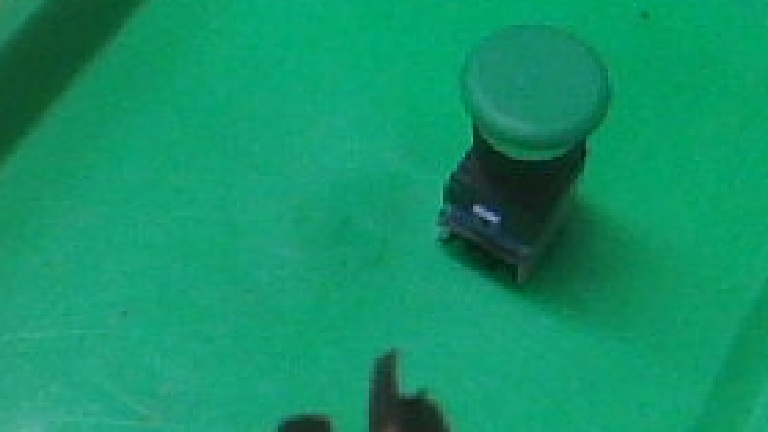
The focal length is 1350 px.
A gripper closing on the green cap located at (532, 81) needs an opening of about 4 centimetres.
